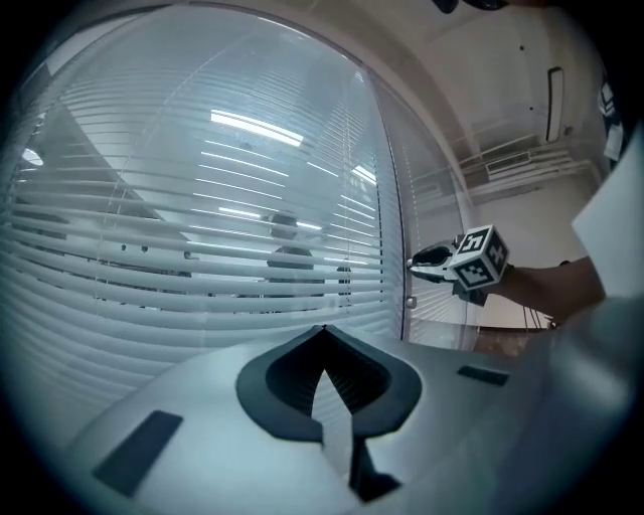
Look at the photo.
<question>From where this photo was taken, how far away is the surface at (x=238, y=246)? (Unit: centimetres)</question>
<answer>16.3</answer>
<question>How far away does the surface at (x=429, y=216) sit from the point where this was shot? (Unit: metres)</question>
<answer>0.505</answer>
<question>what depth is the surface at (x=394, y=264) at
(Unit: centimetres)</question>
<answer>33.0</answer>
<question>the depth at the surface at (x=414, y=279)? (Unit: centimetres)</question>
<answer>37.0</answer>
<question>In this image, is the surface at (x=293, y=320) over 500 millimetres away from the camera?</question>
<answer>No</answer>
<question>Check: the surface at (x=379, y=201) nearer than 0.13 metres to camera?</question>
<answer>No</answer>
